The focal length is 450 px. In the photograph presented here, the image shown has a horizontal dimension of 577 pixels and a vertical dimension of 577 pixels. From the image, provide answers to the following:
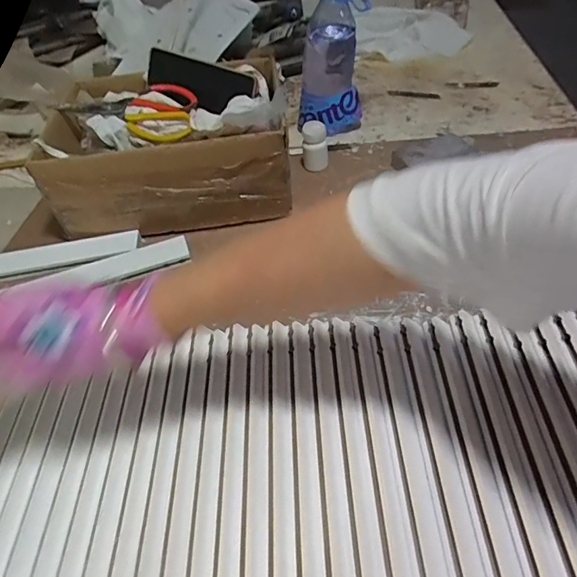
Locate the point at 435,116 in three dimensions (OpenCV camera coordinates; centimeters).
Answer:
(25.9, -30.4, 78.7)

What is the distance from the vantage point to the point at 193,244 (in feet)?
2.051

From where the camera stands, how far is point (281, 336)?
1.410 ft

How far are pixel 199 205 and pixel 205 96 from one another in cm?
20.5

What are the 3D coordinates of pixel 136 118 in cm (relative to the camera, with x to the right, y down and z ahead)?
(-22.2, -24.8, 65.1)

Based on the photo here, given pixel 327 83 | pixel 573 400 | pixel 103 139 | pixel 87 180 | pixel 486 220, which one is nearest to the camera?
pixel 486 220

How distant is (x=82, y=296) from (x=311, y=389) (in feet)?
0.665

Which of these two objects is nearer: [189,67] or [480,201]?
[480,201]

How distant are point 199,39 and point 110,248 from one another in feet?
1.774

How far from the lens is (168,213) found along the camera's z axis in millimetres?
597

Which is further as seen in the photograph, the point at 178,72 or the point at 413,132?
the point at 413,132

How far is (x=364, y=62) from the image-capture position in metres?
0.987

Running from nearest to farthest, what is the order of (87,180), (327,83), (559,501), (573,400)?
(559,501), (573,400), (87,180), (327,83)

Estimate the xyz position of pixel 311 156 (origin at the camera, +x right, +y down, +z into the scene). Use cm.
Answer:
(3.5, -20.3, 68.2)

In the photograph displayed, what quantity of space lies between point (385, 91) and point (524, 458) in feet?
2.571

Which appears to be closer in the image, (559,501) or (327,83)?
(559,501)

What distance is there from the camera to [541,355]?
38.8 centimetres

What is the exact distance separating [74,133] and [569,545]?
2.519 feet

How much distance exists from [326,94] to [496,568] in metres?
0.683

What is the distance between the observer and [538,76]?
79.5 centimetres

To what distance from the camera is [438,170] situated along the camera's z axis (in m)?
0.250

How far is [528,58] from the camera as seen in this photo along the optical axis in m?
0.846

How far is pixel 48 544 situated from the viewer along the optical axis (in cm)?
32.9
